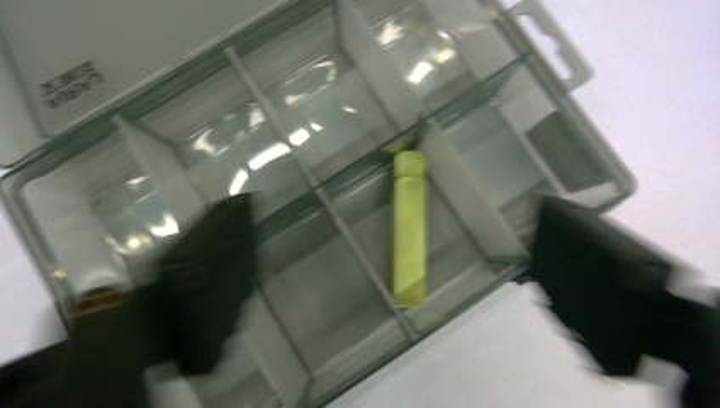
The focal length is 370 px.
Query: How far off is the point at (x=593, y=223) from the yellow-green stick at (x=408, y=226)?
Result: About 87 millimetres
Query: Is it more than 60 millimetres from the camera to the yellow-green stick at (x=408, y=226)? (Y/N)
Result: Y
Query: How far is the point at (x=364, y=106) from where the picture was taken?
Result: About 176 millimetres
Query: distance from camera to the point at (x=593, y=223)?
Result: About 75 millimetres
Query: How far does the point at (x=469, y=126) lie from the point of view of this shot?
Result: About 174 millimetres
